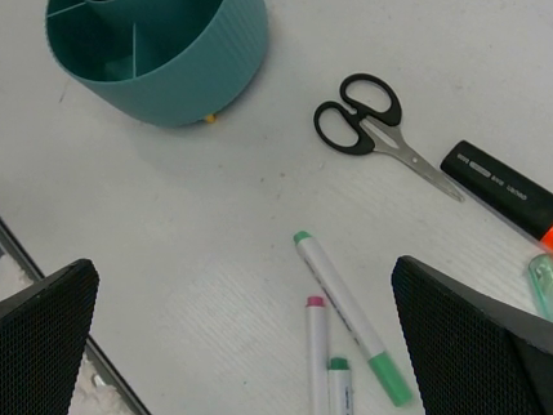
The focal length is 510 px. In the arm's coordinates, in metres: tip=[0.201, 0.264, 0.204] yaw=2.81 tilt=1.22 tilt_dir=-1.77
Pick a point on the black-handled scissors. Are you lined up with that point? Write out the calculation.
Black-handled scissors: at (374, 126)
Going straight down, the gripper lands at: (355, 315)
Gap right in the image ≈ 0.022 m
Gap up in the image ≈ 0.128 m
Image right, in the arm's axes = (cos(yaw), sin(yaw)) = (cos(2.81), sin(2.81)) = (-0.946, 0.326)
Image up, in the arm's axes = (-sin(yaw), cos(yaw)) = (-0.326, -0.946)
Move = gap right × image right + gap up × image up = 0.022 × (-0.946, 0.326) + 0.128 × (-0.326, -0.946) = (-0.063, -0.114) m
New position = tip + move = (0.201, 0.264) + (-0.063, -0.114) = (0.138, 0.150) m
Length of the move = √((-0.063)² + (-0.114)²) = 0.130 m
Lined up (within 0.02 m)? 0.130 ≥ 0.02, so no
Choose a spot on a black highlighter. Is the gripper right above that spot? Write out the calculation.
Black highlighter: at (529, 204)
Going straight down, the gripper lands at: (355, 315)
Gap right in the image ≈ 0.107 m
Gap up in the image ≈ 0.058 m
Image right, in the arm's axes = (cos(yaw), sin(yaw)) = (cos(2.81), sin(2.81)) = (-0.946, 0.326)
Image up, in the arm's axes = (-sin(yaw), cos(yaw)) = (-0.326, -0.946)
Move = gap right × image right + gap up × image up = 0.107 × (-0.946, 0.326) + 0.058 × (-0.326, -0.946) = (-0.120, -0.020) m
New position = tip + move = (0.201, 0.264) + (-0.120, -0.020) = (0.081, 0.244) m
Length of the move = √((-0.120)² + (-0.020)²) = 0.122 m
Lined up (within 0.02 m)? 0.122 ≥ 0.02, so no
